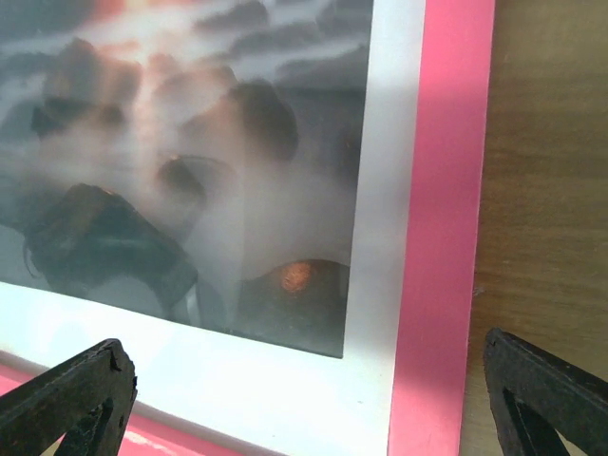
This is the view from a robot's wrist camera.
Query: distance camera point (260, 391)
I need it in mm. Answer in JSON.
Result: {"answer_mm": 155}
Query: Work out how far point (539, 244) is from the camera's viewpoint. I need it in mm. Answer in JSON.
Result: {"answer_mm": 120}
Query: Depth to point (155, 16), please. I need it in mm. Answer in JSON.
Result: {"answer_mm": 183}
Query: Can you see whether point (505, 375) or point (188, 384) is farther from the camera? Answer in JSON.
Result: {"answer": "point (188, 384)"}
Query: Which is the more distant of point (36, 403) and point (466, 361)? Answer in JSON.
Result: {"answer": "point (466, 361)"}
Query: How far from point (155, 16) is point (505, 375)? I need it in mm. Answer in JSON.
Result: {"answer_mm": 209}
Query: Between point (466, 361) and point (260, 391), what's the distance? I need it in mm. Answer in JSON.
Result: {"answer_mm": 84}
